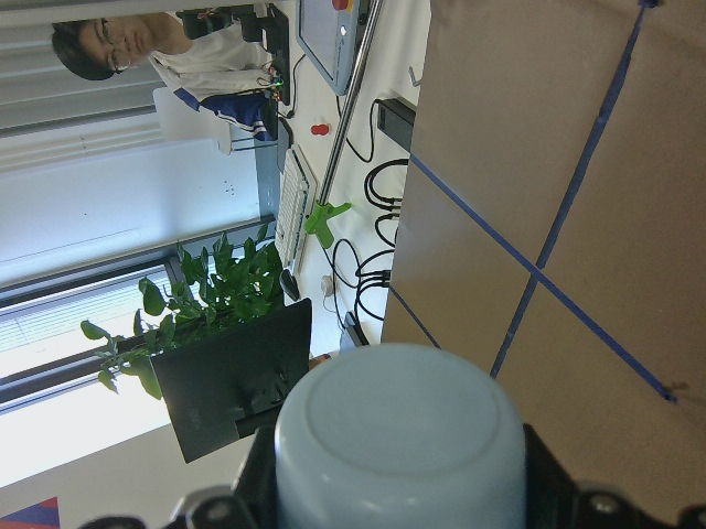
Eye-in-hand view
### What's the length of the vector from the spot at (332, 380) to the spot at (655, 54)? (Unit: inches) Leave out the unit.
13.8

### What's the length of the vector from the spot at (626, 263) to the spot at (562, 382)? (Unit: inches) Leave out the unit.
6.6

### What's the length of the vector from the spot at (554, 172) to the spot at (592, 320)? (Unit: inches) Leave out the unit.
5.5

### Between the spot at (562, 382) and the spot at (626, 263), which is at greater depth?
spot at (562, 382)

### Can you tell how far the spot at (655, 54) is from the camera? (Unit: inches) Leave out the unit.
13.7

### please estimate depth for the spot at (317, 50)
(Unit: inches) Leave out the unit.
36.4

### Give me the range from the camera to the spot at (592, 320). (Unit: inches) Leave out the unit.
18.5

